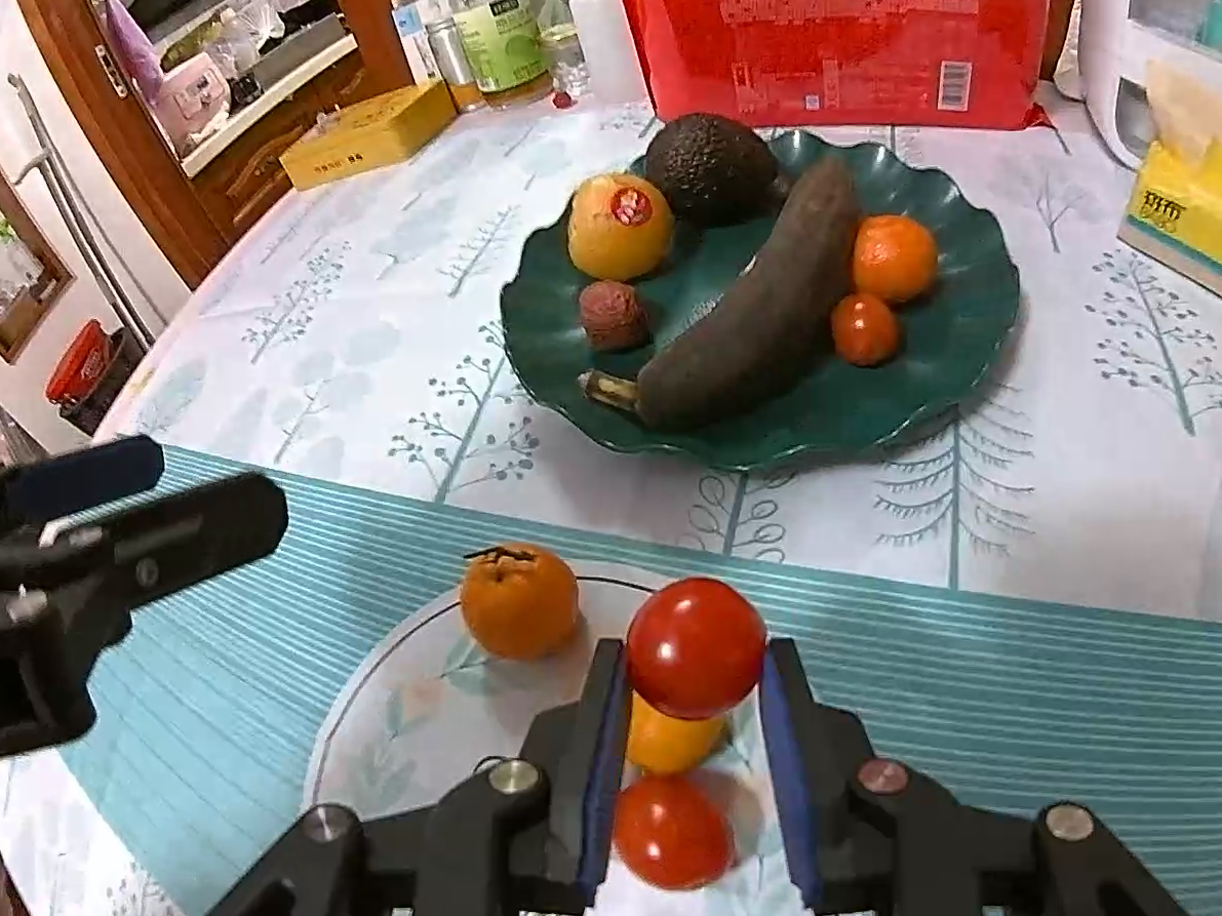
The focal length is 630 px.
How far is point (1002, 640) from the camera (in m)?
0.187
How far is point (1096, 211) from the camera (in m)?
0.298
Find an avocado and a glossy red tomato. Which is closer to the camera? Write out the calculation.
Avocado: at (711, 164), depth ≈ 28.1 cm
Glossy red tomato: at (694, 637), depth ≈ 11.1 cm
Comparison: 11.1 < 28.1
Closer to the camera: glossy red tomato
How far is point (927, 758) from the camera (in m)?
0.171
